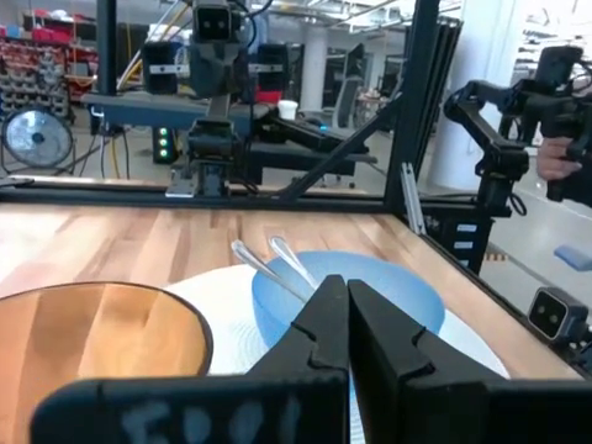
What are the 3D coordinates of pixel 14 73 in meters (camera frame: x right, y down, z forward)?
(-2.576, -1.361, 3.755)

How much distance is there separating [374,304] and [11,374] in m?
0.15

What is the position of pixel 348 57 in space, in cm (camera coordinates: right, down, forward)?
(52.1, -162.0, 391.6)

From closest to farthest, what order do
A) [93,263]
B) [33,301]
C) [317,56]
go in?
[33,301] → [93,263] → [317,56]

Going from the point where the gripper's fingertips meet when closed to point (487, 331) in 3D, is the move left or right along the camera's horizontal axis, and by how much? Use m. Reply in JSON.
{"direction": "right", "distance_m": 0.256}

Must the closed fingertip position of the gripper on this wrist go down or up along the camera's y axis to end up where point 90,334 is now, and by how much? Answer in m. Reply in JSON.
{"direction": "down", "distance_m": 0.026}

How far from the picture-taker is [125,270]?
0.62m

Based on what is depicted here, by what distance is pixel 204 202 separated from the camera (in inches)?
34.81

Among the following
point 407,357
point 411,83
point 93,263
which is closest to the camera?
point 407,357

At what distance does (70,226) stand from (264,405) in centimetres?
81.3

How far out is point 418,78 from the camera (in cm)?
83.5

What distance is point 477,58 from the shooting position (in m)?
3.96

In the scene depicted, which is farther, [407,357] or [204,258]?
[204,258]

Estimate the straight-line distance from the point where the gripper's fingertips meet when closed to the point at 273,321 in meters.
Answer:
0.27

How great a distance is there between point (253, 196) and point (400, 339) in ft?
2.85

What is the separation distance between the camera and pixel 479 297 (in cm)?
63.3

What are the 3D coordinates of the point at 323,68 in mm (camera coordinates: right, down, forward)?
(283, -1536, 3994)

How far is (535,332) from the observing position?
0.55 metres

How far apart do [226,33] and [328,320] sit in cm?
48.6

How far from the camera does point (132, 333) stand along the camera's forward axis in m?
0.17

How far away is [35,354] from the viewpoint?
0.16 metres

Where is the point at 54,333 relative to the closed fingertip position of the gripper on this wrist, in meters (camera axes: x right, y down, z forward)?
(-0.112, 0.025, 0.054)

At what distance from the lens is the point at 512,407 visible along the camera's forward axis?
0.115 ft

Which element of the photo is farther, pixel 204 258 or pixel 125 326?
pixel 204 258

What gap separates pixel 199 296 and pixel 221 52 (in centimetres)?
32.2

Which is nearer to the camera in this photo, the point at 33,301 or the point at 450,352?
the point at 450,352

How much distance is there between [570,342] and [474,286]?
0.17m
